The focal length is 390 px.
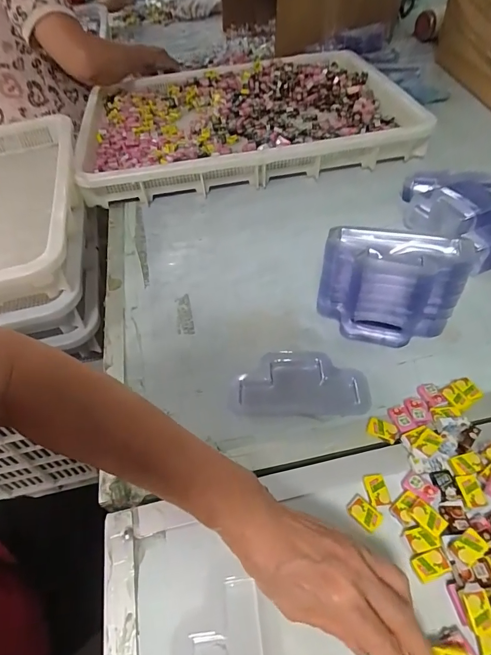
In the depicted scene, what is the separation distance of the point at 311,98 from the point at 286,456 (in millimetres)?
804

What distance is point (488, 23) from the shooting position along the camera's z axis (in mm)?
848

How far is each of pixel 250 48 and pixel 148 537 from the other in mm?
1257

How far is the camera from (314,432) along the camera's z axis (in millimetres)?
380

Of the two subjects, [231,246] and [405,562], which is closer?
[405,562]

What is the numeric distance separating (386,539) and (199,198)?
600 mm

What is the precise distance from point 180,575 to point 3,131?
88.4 cm

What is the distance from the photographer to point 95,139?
79.3cm

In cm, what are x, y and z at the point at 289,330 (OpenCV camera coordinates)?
(5.2, 0.4, 46.2)

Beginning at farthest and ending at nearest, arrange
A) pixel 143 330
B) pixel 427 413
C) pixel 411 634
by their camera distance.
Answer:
pixel 143 330 > pixel 427 413 > pixel 411 634

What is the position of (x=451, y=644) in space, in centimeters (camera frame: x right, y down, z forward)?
(14.1, 21.7, 26.0)

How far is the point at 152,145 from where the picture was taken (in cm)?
75.1

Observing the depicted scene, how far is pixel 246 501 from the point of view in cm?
26.7

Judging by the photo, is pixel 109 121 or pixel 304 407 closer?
pixel 304 407

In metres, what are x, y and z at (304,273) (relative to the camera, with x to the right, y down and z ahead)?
(0.079, -0.072, 0.533)

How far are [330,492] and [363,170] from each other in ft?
1.929

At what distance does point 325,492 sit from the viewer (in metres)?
0.337

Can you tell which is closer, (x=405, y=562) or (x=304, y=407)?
(x=405, y=562)

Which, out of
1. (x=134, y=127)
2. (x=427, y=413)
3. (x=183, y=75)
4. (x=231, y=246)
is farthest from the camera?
(x=183, y=75)

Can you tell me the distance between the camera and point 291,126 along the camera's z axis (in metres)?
0.786

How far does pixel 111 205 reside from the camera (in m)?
0.699

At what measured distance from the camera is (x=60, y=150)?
0.793 m

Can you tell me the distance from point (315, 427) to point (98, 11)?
1.555 metres
